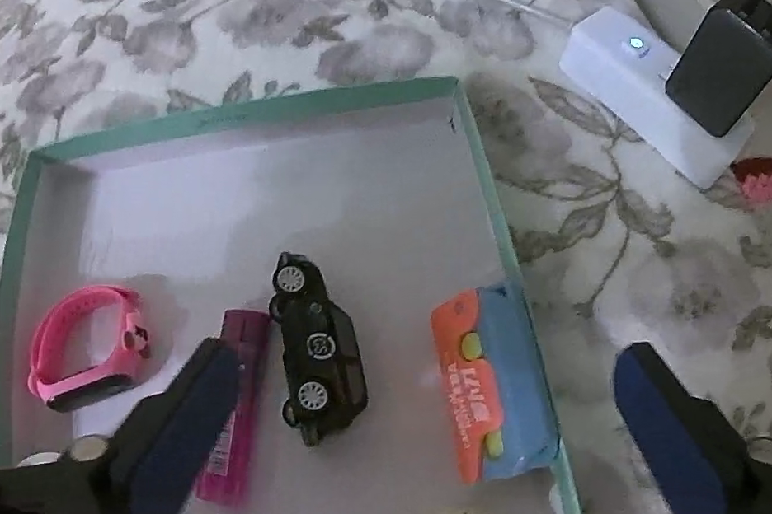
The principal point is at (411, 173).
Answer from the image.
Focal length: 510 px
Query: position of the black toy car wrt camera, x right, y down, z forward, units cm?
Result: (-3.4, 5.7, 16.6)
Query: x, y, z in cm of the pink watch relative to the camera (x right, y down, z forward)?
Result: (-12.8, 7.2, 17.0)
